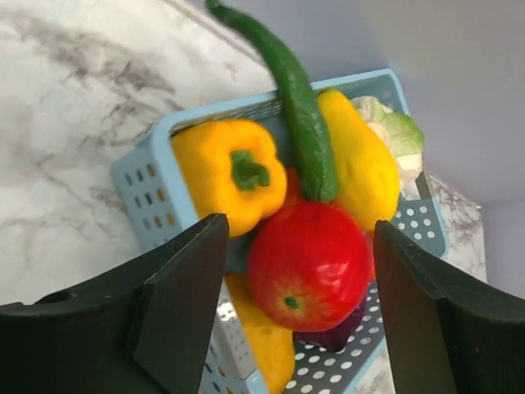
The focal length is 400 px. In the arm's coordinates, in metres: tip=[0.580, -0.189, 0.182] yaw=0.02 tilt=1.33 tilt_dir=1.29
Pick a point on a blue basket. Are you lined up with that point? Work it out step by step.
Blue basket: at (148, 179)
Going straight down, the gripper lands at: (105, 260)
Error right in the image ≈ -0.004 m
Error up in the image ≈ 0.041 m
Image right, in the arm's axes = (cos(yaw), sin(yaw)) = (cos(0.02), sin(0.02)) = (1.000, 0.020)
Image up, in the arm's axes = (-sin(yaw), cos(yaw)) = (-0.020, 1.000)
Move = error right × image right + error up × image up = -0.004 × (1.000, 0.020) + 0.041 × (-0.020, 1.000) = (-0.005, 0.041) m
Goal = tip + move = (0.580, -0.189) + (-0.005, 0.041) = (0.575, -0.148) m
Distance to move = √((-0.005)² + 0.041²) = 0.041 m
Lined up (within 0.02 m)? 0.041 ≥ 0.02, so no
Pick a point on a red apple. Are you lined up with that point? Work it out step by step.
Red apple: at (310, 261)
Going straight down, the gripper lands at: (105, 260)
Error right in the image ≈ 0.062 m
Error up in the image ≈ -0.004 m
Image right, in the arm's axes = (cos(yaw), sin(yaw)) = (cos(0.02), sin(0.02)) = (1.000, 0.020)
Image up, in the arm's axes = (-sin(yaw), cos(yaw)) = (-0.020, 1.000)
Move = error right × image right + error up × image up = 0.062 × (1.000, 0.020) + (-0.004) × (-0.020, 1.000) = (0.062, -0.003) m
Goal = tip + move = (0.580, -0.189) + (0.062, -0.003) = (0.642, -0.192) m
Distance to move = √(0.062² + (-0.003)²) = 0.062 m
Lined up (within 0.02 m)? 0.062 ≥ 0.02, so no
